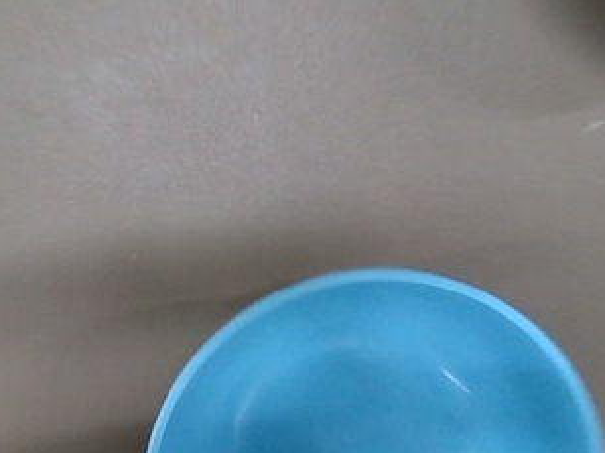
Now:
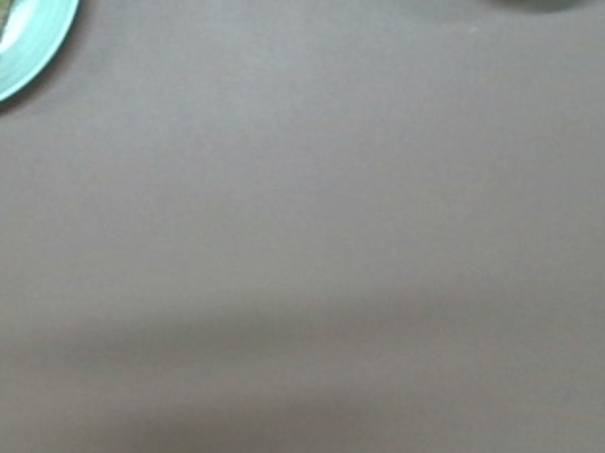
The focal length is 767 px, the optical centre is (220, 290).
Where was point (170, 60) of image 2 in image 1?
[25, 229]
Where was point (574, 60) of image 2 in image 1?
out of view
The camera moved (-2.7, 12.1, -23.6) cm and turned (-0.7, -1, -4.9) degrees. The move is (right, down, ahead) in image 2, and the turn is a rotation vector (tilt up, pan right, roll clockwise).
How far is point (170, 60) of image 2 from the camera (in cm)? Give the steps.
Match in image 1: (25, 229)
Lens distortion: small
Corrected for the turn = (25, 229) rotated by (0.7, 1, 4.9) degrees = (45, 204)
Disparity in y = 204 − 60 = 144 px
Pixels from centre = 204 − 290 = -86 px
Depth = (focal length × move down − pixels from centre × move ahead) / disparity = (767 × 12.1 − (-86) × (-23.6)) / 144 = (9280.7 − 2029.6) / 144 = 7251.1 / 144 = 50.4 cm
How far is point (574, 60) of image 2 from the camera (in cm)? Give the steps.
Match in image 1: out of view, so can't triangulate
Depth by eye ≈ 49.5 cm
